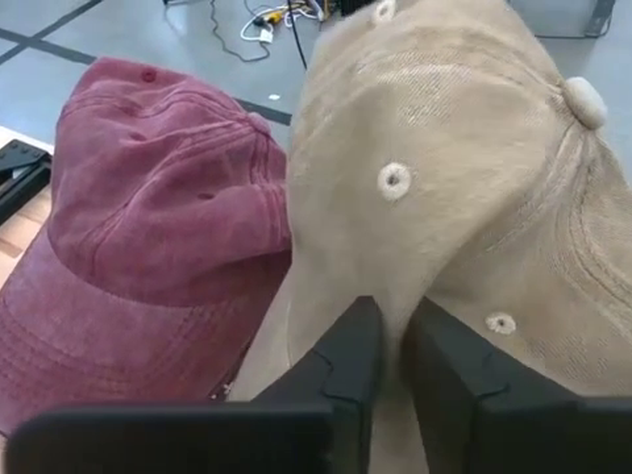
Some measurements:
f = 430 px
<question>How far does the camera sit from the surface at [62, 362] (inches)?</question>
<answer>8.3in.</answer>
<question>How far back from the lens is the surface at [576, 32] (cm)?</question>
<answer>200.7cm.</answer>
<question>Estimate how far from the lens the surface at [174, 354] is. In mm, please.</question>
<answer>231mm.</answer>
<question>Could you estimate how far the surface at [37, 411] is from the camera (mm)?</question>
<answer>207mm.</answer>
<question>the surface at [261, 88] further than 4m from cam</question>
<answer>Nope.</answer>
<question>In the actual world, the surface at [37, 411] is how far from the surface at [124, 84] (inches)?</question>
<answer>6.9in.</answer>
